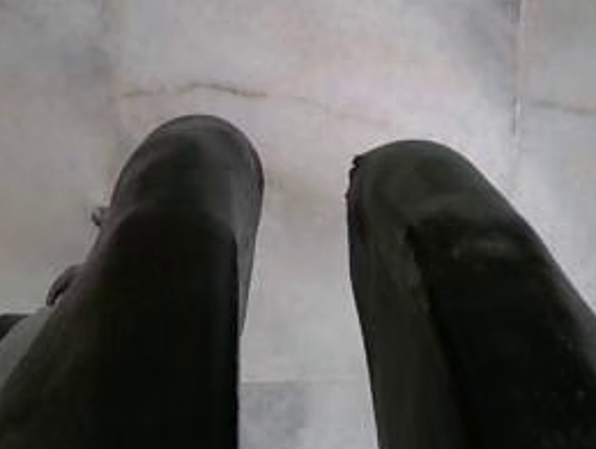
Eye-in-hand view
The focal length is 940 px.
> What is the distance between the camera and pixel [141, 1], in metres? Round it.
Its depth is about 0.63 m.
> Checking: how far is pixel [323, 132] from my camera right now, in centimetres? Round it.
Around 64 cm.
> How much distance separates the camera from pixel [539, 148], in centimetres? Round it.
About 66 cm.
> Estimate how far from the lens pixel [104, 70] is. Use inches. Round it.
I'd say 25 in.
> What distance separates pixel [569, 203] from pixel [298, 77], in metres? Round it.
It's about 0.21 m.
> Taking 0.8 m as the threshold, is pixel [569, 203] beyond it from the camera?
no
